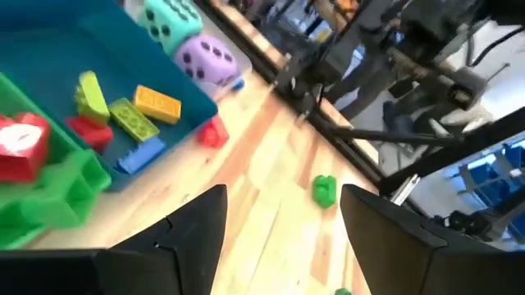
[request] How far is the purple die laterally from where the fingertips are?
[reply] Left 10.7 cm
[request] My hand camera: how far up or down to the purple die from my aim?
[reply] Up 5.0 cm
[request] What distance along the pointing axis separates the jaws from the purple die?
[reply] 34.3 cm
